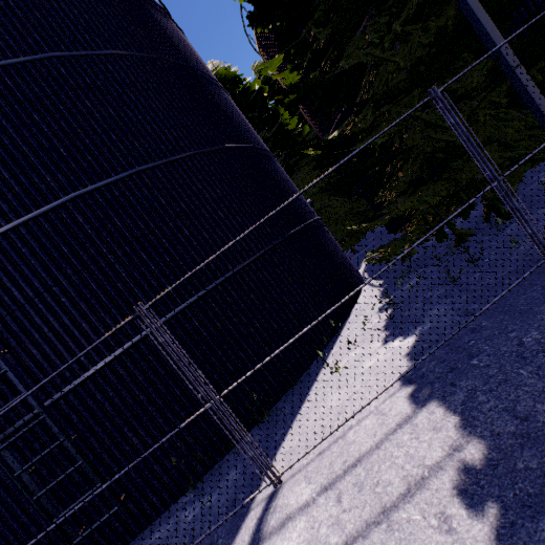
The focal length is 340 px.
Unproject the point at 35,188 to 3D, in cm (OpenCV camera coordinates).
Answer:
(-463, -165, 688)

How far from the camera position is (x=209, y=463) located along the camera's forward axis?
22.0 feet

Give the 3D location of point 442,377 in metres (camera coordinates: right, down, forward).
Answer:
(2.23, 1.38, 4.24)

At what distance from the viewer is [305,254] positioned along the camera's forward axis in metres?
9.80

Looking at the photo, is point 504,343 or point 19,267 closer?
point 504,343

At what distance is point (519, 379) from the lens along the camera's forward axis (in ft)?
11.3

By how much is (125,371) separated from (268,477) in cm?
356

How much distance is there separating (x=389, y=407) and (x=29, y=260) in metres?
6.82

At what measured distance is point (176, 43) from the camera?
36.6 feet

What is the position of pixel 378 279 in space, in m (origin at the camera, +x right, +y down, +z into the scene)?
(3.64, 0.24, 11.19)

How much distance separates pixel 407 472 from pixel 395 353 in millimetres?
2441

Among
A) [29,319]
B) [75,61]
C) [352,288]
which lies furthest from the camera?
[352,288]

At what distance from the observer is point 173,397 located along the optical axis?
678 centimetres

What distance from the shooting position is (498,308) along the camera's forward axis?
4739mm

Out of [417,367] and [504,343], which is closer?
[504,343]

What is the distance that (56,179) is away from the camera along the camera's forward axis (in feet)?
23.1

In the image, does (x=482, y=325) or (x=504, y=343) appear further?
(x=482, y=325)

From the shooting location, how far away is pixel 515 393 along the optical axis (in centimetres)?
335

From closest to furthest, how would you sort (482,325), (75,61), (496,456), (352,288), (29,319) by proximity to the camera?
1. (496,456)
2. (482,325)
3. (29,319)
4. (75,61)
5. (352,288)

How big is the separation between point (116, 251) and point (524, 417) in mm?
7120

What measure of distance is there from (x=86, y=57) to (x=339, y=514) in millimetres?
10332

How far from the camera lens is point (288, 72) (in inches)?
417

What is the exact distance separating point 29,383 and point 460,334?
7.42 meters
